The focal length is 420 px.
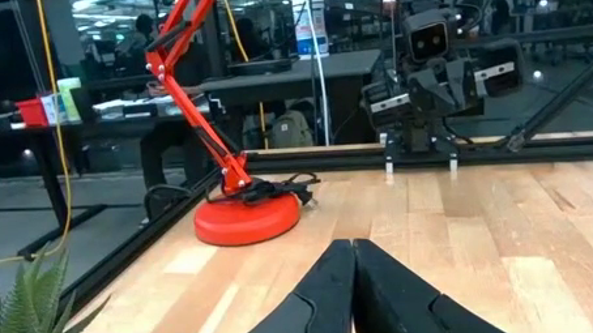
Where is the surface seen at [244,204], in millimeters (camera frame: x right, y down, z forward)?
(-70, 52, 579)

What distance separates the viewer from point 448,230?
0.509 metres

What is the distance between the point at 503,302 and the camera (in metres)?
0.367

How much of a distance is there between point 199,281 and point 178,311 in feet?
0.177

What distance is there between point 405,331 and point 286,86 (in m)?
1.073

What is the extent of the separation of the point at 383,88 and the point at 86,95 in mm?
2218

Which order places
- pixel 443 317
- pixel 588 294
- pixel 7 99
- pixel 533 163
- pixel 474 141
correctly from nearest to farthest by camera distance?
1. pixel 443 317
2. pixel 588 294
3. pixel 533 163
4. pixel 474 141
5. pixel 7 99

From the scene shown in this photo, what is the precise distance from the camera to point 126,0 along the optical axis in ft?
11.768

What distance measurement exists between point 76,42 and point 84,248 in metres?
2.015

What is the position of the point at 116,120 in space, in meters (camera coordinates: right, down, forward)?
(-0.946, -0.239, 2.253)

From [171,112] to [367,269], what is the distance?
2143mm

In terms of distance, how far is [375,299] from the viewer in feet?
0.264

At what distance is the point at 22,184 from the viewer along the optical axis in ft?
14.121

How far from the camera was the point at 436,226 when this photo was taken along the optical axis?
1.720 ft

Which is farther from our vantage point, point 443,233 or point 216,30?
point 216,30

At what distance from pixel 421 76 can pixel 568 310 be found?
28.9 centimetres

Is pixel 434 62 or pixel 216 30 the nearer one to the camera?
pixel 434 62

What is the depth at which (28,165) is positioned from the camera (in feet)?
14.121

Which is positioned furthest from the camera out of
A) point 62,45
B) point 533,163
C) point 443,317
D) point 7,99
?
point 7,99

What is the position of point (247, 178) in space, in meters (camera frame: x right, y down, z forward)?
(-0.067, 0.016, 0.579)

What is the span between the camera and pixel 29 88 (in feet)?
13.067

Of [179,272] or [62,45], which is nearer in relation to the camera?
[179,272]

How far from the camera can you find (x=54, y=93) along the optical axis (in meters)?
2.311
